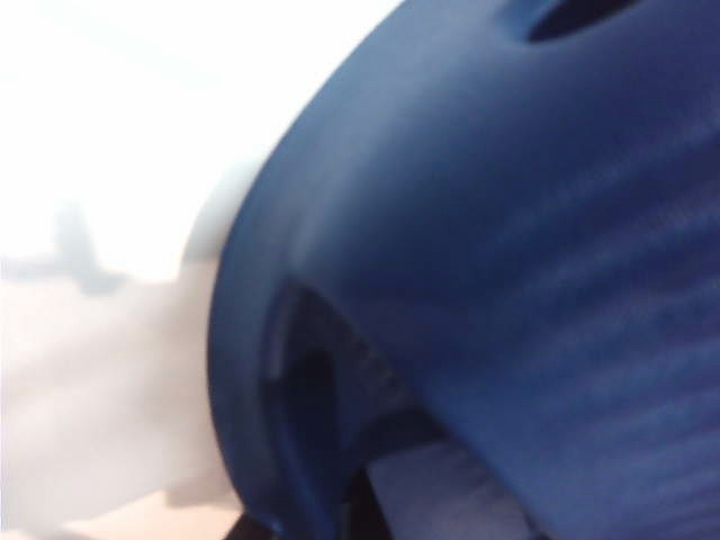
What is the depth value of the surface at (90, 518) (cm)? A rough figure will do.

Approximately 13 cm.

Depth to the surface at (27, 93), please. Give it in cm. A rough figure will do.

That's 9 cm.

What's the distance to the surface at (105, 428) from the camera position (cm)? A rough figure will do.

12 cm, roughly.

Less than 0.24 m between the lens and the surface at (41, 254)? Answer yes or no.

Yes.

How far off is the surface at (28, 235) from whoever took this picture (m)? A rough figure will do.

The surface at (28, 235) sits about 0.10 m away.

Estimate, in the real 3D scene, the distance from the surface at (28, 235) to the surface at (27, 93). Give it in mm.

Roughly 26 mm.

